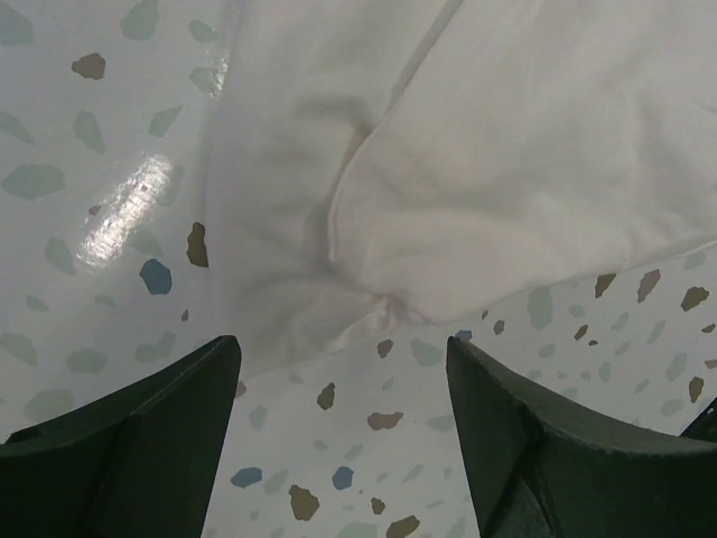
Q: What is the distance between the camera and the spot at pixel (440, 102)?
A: 17.1 cm
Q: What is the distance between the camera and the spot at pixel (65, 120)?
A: 15.9 cm
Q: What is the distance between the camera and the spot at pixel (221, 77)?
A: 16.7 cm
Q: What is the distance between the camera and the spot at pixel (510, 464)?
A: 8.7 cm
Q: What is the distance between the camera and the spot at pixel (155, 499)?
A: 8.7 cm
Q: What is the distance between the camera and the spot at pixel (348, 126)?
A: 17.5 cm
